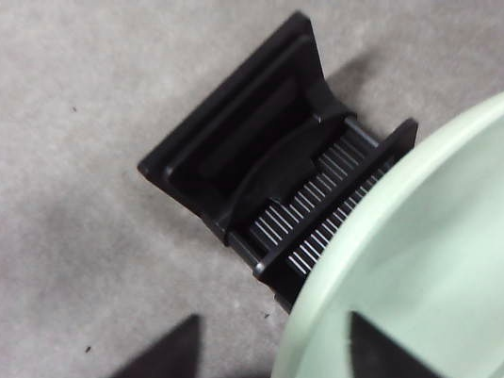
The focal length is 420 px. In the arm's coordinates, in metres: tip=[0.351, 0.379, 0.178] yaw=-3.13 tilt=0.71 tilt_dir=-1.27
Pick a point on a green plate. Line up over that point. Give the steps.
Green plate: pixel (434, 255)
Where the gripper would land: (327, 343)
Offset right in the picture ≈ 0.049 m
Offset up in the picture ≈ 0.026 m
Picture right, in the arm's axes = (cos(yaw), sin(yaw)) = (cos(-3.13), sin(-3.13)) = (-1.000, -0.012)
Picture up, in the arm's axes = (-sin(yaw), cos(yaw)) = (0.012, -1.000)
Move = offset right * picture right + offset up * picture up = 0.049 * (-1.000, -0.012) + 0.026 * (0.012, -1.000) = (-0.049, -0.027) m
Goal = tip + move = (0.351, 0.379) + (-0.049, -0.027) = (0.302, 0.352) m
Length of the move = sqrt((-0.049)^2 + (-0.027)^2) = 0.056 m
Already lined up (within 0.02 m)? 0.056 >= 0.02, so no
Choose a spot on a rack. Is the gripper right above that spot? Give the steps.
Rack: pixel (237, 160)
Where the gripper would land: (327, 343)
Offset right in the picture ≈ -0.043 m
Offset up in the picture ≈ 0.099 m
Picture right, in the arm's axes = (cos(yaw), sin(yaw)) = (cos(-3.13), sin(-3.13)) = (-1.000, -0.012)
Picture up, in the arm's axes = (-sin(yaw), cos(yaw)) = (0.012, -1.000)
Move = offset right * picture right + offset up * picture up = -0.043 * (-1.000, -0.012) + 0.099 * (0.012, -1.000) = (0.044, -0.098) m
Goal = tip + move = (0.351, 0.379) + (0.044, -0.098) = (0.395, 0.281) m
Length of the move = sqrt(0.044^2 + (-0.098)^2) = 0.107 m
Lined up (within 0.02 m)? 0.107 >= 0.02, so no
